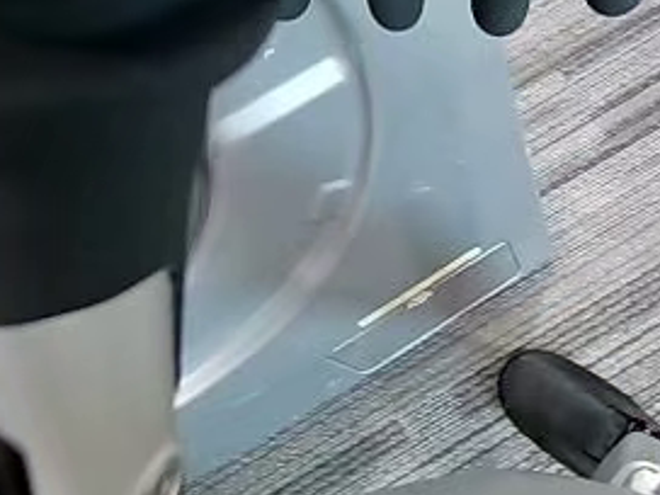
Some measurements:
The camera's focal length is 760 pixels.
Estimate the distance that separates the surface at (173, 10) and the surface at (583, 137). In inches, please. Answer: That's roughly 22.7 inches.
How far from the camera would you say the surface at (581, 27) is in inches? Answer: The depth is 24.3 inches.
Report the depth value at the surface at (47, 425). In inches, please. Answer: That's 3.2 inches.
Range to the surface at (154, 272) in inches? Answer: I'd estimate 3.1 inches.
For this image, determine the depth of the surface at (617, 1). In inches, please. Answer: It's 6.2 inches away.
